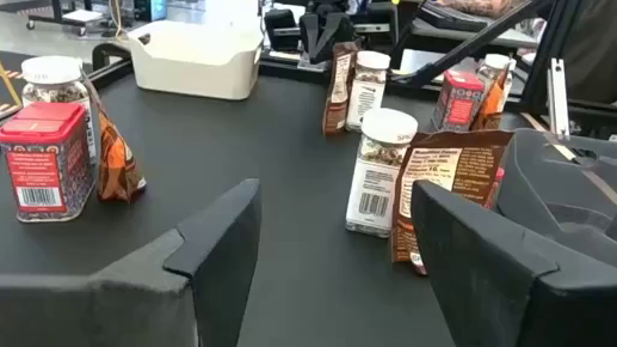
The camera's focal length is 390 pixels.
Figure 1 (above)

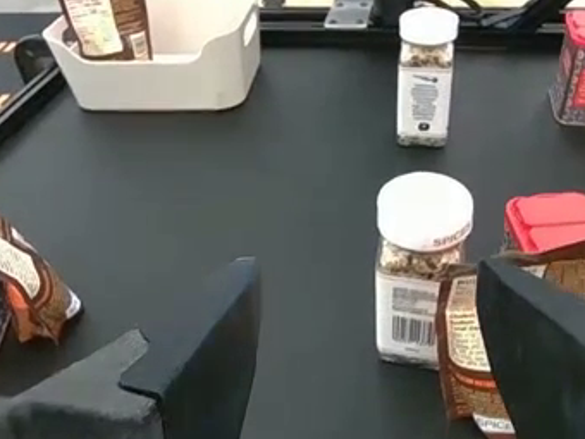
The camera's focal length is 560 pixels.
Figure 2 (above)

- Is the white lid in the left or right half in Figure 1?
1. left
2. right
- 1
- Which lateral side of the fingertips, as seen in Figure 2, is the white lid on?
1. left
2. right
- 2
